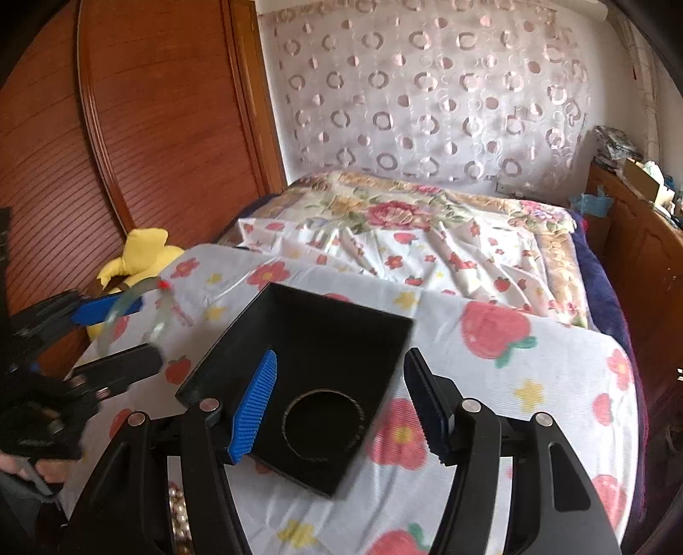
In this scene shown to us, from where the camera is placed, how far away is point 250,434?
0.077 m

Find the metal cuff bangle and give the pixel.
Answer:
[325,425]

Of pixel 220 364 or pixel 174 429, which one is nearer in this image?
pixel 174 429

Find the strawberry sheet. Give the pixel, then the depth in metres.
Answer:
(491, 376), 0.186 metres

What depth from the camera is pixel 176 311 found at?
29.7 cm

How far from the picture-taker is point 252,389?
88mm

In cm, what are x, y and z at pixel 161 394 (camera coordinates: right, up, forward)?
(-18.1, -10.8, 20.5)

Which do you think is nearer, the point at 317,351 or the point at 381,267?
the point at 317,351

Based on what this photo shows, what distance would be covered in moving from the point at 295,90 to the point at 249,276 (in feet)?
6.496

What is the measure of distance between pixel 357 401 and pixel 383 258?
0.615m

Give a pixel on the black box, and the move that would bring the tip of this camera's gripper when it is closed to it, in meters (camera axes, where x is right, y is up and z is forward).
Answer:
(307, 363), offset (-0.028, -0.025, 0.079)

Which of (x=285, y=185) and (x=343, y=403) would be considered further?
(x=285, y=185)

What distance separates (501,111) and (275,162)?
1.784 m

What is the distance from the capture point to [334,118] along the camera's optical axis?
5.485 feet

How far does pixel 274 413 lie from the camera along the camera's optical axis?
17.9 centimetres

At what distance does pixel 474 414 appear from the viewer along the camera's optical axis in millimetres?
69

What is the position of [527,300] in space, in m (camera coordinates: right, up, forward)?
(0.464, -0.032, 0.533)

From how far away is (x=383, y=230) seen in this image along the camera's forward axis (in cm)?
87.4

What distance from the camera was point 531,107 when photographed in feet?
3.429

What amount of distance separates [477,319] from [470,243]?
2.041ft
